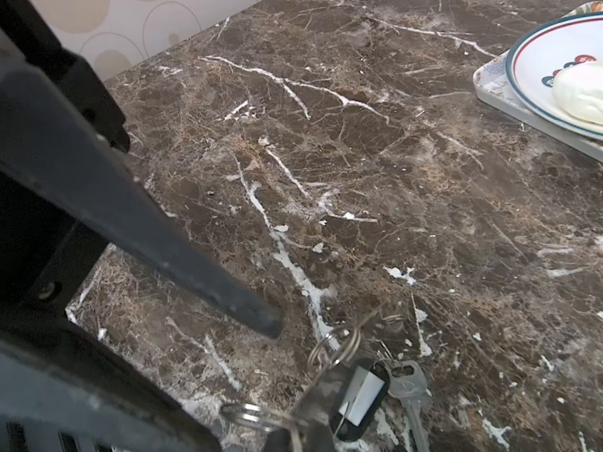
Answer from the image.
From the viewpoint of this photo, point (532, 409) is 20.3 centimeters away.
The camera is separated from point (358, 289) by 26.7 centimeters.
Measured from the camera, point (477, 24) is 47.0 centimeters away.
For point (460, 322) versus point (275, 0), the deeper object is point (275, 0).
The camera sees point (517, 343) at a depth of 22.7 centimeters.
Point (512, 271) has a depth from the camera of 25.6 centimeters.
